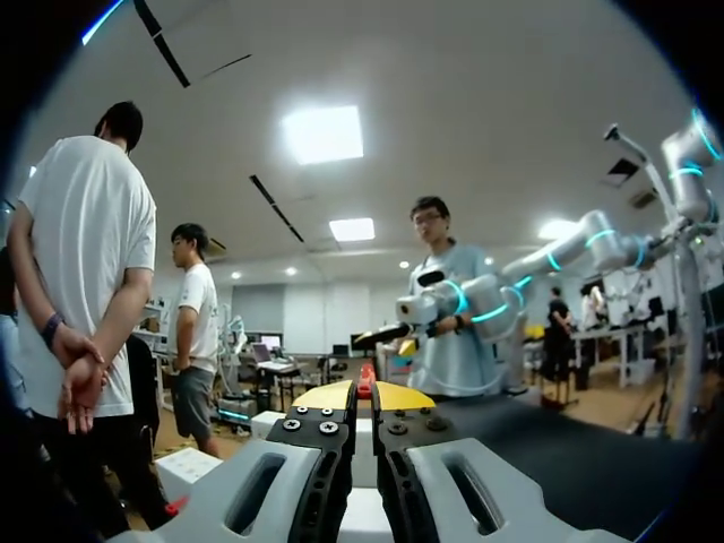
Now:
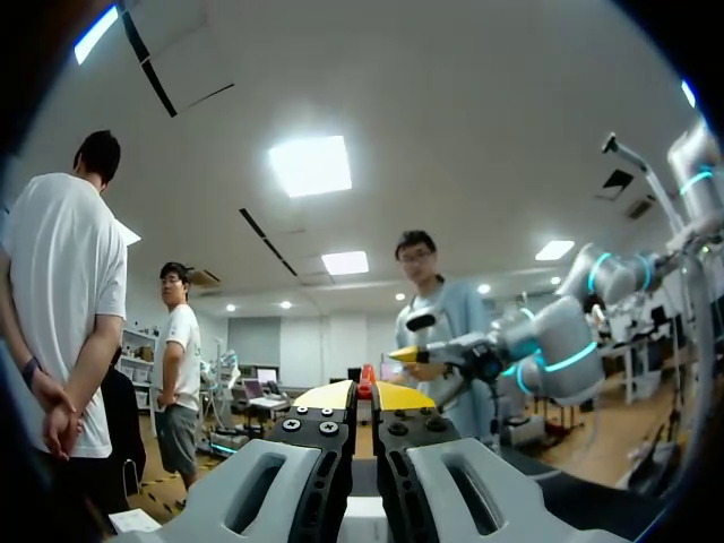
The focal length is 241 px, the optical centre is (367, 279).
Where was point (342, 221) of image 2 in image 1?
[351, 188]
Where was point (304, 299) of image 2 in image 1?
[309, 266]
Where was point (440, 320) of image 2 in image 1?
[449, 277]
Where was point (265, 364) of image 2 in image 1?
[269, 331]
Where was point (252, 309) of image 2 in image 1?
[257, 276]
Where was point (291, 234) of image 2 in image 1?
[300, 201]
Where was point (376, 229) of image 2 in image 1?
[384, 197]
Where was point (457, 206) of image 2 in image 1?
[464, 178]
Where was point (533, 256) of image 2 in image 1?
[536, 233]
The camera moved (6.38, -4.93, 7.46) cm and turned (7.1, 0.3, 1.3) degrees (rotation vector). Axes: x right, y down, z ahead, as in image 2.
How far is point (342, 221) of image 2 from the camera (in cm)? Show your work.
Match in image 1: (351, 188)
Lens distortion: small
With the camera's turn undone = (351, 188) rotated by (-7.1, -0.3, -1.3) degrees = (349, 221)
Parallax in x = 349 - 342 = 7 px, too small to triangulate
Depth by eye ≈ 253.3 cm
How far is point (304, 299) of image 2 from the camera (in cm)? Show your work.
Match in image 1: (309, 266)
Lens distortion: small
With the camera's turn undone = (309, 266) rotated by (-7.1, -0.3, -1.3) degrees = (308, 297)
Parallax in x = 308 - 304 = 4 px, too small to triangulate
Depth by eye ≈ 442.6 cm
